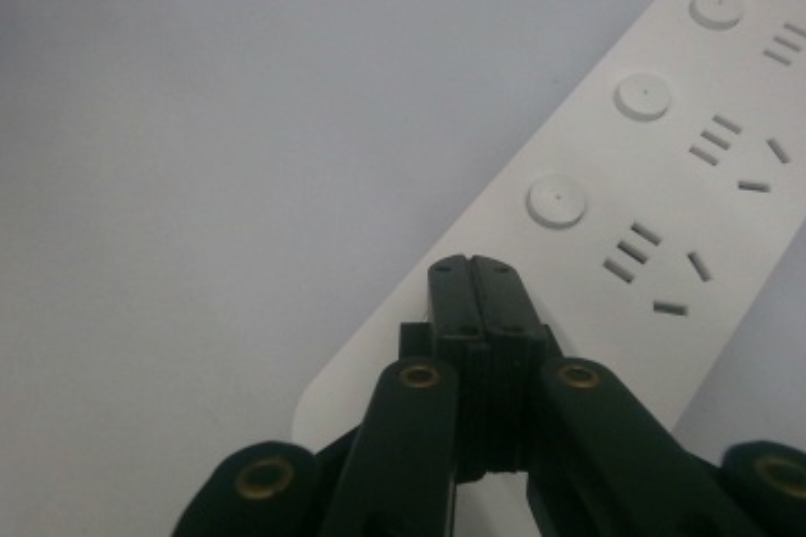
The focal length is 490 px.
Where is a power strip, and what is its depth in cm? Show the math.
Position in the image: (645, 206)
Opposite edges: (515, 157), (724, 344)
Size in pixels = √((724 − 515)² + (344 − 157)²) = 280 px
True size ≈ 6.7 cm
Distance = focal length × true size / size in pixels = 490 × 6.7 / 280 = 11.7 cm
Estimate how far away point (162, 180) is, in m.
0.17
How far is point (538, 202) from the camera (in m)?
0.12
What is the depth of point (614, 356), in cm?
11.0
